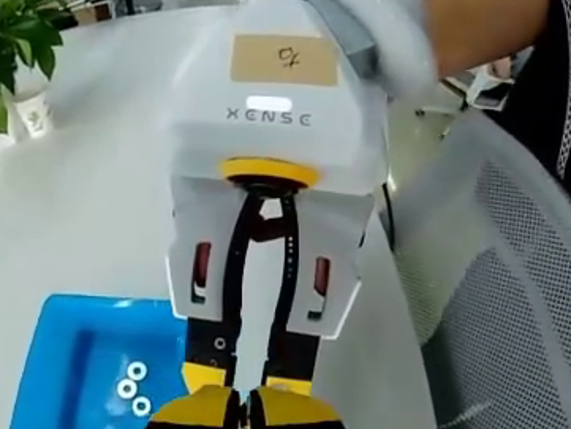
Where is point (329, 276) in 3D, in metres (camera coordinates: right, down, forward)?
(0.019, 0.025, 0.137)

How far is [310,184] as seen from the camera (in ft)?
0.289

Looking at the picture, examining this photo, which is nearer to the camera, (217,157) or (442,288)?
(217,157)

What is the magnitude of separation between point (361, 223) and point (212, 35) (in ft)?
0.301

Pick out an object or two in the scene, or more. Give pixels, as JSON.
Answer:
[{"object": "mesh office chair", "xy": [536, 333]}]

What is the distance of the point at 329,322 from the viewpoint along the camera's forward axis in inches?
5.33

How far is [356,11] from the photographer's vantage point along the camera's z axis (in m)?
0.078

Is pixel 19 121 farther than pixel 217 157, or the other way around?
pixel 19 121

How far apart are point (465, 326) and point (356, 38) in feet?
0.934

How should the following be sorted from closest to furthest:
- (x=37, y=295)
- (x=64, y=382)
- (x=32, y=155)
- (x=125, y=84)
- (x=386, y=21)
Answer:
(x=386, y=21) → (x=64, y=382) → (x=37, y=295) → (x=32, y=155) → (x=125, y=84)

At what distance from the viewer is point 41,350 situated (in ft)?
0.596

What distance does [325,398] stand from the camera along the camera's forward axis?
227mm

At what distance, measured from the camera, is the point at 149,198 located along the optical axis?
1.202 ft

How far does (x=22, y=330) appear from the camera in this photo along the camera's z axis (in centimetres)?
22.8

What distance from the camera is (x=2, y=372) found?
19.3cm

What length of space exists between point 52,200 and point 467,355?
1.638 ft

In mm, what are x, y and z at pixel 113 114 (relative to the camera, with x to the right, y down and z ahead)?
(-296, -181, 512)

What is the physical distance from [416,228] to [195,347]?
283mm
